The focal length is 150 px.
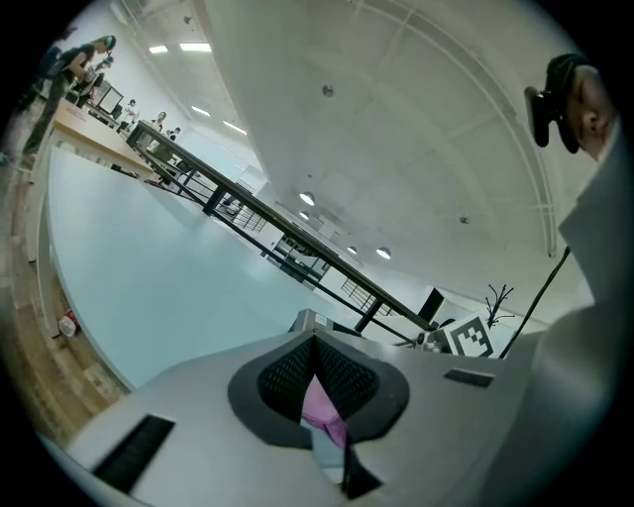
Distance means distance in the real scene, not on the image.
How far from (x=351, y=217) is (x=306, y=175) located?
2081 mm

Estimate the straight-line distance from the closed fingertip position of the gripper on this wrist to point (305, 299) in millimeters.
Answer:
595

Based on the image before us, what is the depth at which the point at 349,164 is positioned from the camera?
3370mm

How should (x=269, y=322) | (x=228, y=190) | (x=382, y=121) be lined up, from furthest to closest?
(x=382, y=121)
(x=228, y=190)
(x=269, y=322)

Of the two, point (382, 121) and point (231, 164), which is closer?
point (382, 121)

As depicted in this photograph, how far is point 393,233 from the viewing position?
4330 millimetres

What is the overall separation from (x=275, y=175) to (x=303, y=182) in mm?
985

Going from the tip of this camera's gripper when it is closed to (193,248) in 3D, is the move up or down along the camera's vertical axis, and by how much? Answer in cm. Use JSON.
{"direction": "up", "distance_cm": 7.1}

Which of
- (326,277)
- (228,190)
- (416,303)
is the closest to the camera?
(228,190)

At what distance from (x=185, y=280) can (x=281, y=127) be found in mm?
3650

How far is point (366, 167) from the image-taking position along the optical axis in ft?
10.421

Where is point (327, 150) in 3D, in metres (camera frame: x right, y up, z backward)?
(0.265, 2.600, -3.296)

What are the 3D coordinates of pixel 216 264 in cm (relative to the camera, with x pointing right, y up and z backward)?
(-29.8, -3.2, -39.8)

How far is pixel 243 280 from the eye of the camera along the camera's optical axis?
44.1 cm

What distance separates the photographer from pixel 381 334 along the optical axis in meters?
2.712

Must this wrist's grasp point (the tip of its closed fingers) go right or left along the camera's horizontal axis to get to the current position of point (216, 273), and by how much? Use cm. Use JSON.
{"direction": "left", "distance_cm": 27.7}

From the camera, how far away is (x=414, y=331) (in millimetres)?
3031

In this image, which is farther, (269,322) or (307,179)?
(307,179)

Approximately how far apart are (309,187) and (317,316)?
213.12 inches

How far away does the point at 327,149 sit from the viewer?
10.732 ft

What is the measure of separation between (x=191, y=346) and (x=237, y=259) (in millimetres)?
453

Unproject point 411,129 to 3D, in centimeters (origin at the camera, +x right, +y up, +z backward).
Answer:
(156.9, 207.4, -180.6)

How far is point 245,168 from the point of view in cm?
486.7

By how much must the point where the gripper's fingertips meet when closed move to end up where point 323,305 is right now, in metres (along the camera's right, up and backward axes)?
(0.027, -0.218, -0.656)

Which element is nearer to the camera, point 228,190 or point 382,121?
point 228,190

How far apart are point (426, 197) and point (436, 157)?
0.961m

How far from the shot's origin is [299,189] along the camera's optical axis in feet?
18.061
